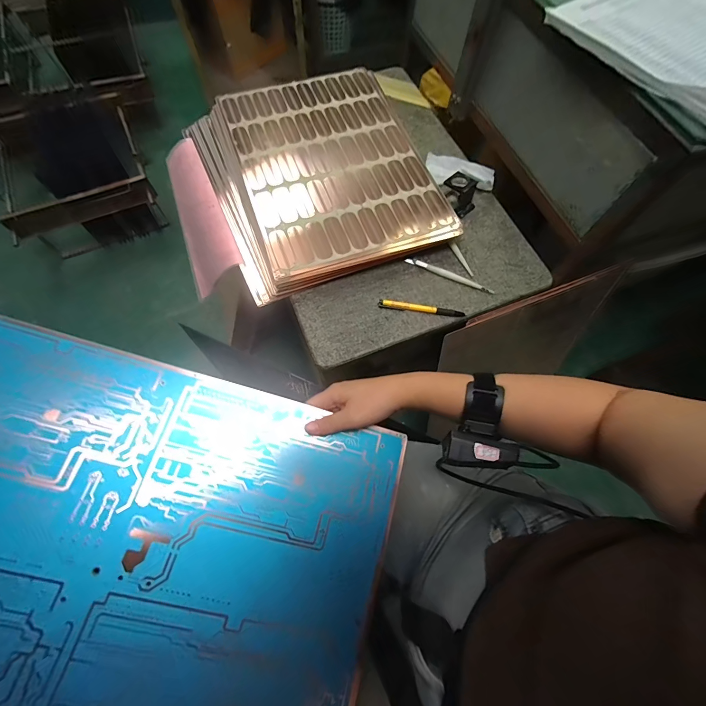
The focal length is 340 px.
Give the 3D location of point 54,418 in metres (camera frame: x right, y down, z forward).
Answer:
(-0.296, 0.065, 0.340)

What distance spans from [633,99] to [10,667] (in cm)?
80.5

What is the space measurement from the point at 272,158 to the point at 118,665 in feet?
2.248

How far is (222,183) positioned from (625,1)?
60.6 centimetres

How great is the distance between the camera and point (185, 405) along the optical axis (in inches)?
14.45

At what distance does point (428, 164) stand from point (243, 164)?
334 millimetres

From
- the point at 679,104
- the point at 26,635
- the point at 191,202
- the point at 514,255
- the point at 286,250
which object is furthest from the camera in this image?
the point at 191,202

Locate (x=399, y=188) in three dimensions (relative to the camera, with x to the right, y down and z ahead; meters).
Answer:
(0.078, -0.277, 0.582)

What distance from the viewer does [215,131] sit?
647mm

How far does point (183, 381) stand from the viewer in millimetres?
373

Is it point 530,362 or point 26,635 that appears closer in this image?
point 26,635

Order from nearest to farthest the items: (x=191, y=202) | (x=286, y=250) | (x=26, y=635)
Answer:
1. (x=26, y=635)
2. (x=286, y=250)
3. (x=191, y=202)

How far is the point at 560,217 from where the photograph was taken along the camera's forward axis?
51.8cm

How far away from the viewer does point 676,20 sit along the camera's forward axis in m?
0.404

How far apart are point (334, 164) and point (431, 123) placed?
0.249 m

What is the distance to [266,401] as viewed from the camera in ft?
1.266

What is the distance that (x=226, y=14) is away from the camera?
44.10 inches

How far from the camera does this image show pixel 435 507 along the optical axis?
17.55 inches

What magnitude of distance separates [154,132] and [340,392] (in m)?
1.712

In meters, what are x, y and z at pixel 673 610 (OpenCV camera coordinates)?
(0.149, 0.120, 0.158)

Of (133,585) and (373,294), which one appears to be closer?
(133,585)

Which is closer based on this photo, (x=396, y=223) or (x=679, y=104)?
(x=679, y=104)

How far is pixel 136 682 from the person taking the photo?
11.64 inches
